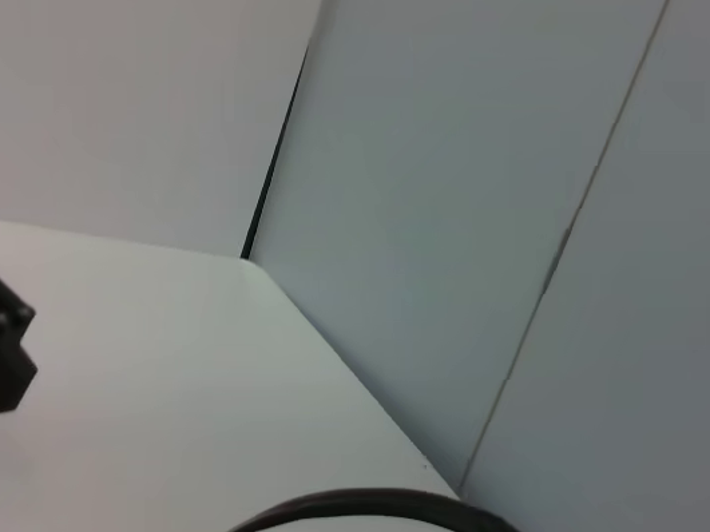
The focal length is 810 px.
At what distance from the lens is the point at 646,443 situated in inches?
17.67

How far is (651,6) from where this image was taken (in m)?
0.480

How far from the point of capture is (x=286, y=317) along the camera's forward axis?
77.6 cm

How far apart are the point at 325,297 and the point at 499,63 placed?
274mm

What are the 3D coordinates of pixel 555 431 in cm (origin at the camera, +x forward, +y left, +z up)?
(50.5, -12.6, -10.4)

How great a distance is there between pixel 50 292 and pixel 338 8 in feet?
1.208

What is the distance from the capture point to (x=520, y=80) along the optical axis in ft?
1.857

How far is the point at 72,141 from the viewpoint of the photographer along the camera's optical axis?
0.745 metres

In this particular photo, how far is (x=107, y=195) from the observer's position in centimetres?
78.0

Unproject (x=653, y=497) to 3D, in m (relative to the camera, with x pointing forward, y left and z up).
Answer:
(0.441, -0.164, -0.128)

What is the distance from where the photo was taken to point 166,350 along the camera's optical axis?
2.055 ft

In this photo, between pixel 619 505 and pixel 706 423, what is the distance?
2.97 inches

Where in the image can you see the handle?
(359, 504)

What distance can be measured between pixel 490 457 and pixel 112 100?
46.0 cm

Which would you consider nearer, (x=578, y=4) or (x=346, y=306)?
(x=578, y=4)

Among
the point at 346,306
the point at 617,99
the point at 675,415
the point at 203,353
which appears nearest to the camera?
the point at 675,415

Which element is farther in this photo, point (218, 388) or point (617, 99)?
point (218, 388)

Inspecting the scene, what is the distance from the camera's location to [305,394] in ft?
2.076
